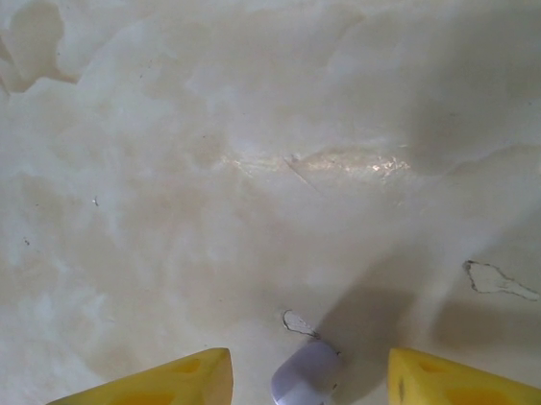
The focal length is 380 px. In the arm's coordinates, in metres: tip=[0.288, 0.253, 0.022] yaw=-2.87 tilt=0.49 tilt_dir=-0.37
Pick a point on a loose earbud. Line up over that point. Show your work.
Loose earbud: pixel (307, 386)
Going straight down, the gripper lands at: (319, 355)
Error right in the image ≈ -0.001 m
Error up in the image ≈ -0.006 m
Image right, in the arm's axes = (cos(yaw), sin(yaw)) = (cos(-2.87), sin(-2.87)) = (-0.963, -0.268)
Image up, in the arm's axes = (-sin(yaw), cos(yaw)) = (0.268, -0.963)
Move = error right × image right + error up × image up = -0.001 × (-0.963, -0.268) + (-0.006) × (0.268, -0.963) = (-0.001, 0.006) m
New position = tip + move = (0.288, 0.253) + (-0.001, 0.006) = (0.287, 0.259) m
Length of the move = √((-0.001)² + 0.006²) = 0.006 m
Lined up to begin with (within 0.02 m)? 0.006 < 0.02, so yes
